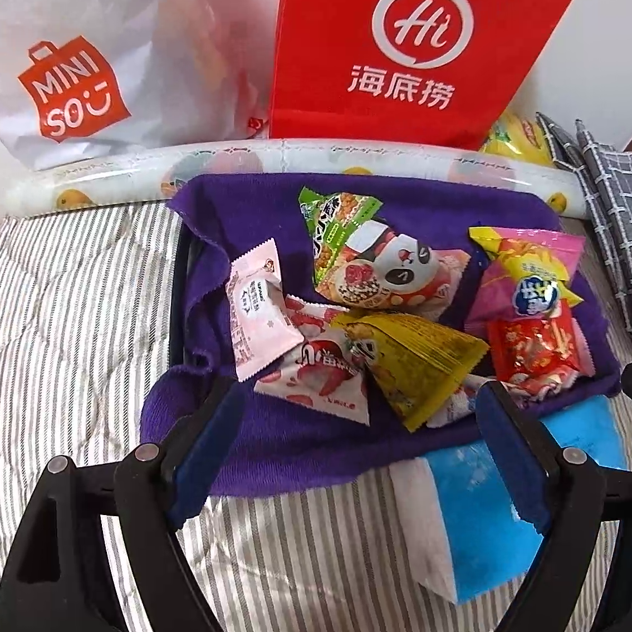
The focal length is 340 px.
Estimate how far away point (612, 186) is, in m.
0.310
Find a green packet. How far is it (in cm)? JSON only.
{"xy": [333, 215], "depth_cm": 21.4}
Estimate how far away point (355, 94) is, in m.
0.265
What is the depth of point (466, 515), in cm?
13.5
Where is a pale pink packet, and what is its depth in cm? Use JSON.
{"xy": [263, 331], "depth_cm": 18.8}
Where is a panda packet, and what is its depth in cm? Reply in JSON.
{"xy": [368, 266], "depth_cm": 19.3}
